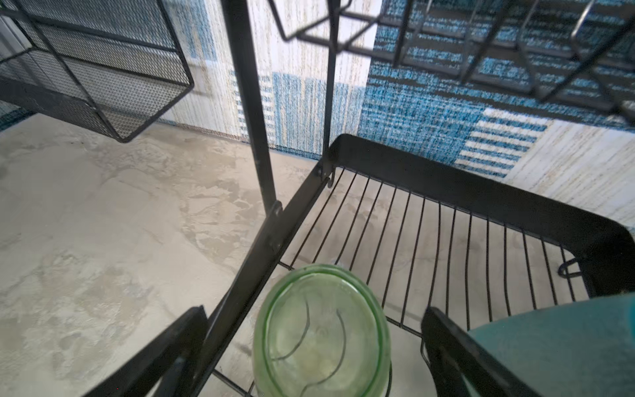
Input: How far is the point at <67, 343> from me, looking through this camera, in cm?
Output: It's roughly 19 cm from the lens.
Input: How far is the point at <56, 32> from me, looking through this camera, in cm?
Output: It's roughly 35 cm from the lens.
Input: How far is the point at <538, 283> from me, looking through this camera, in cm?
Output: It's roughly 23 cm from the lens.
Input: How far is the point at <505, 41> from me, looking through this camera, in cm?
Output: It's roughly 22 cm from the lens.
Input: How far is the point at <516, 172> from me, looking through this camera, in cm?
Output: It's roughly 30 cm from the lens.
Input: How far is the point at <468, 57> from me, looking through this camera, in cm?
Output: It's roughly 23 cm from the lens.
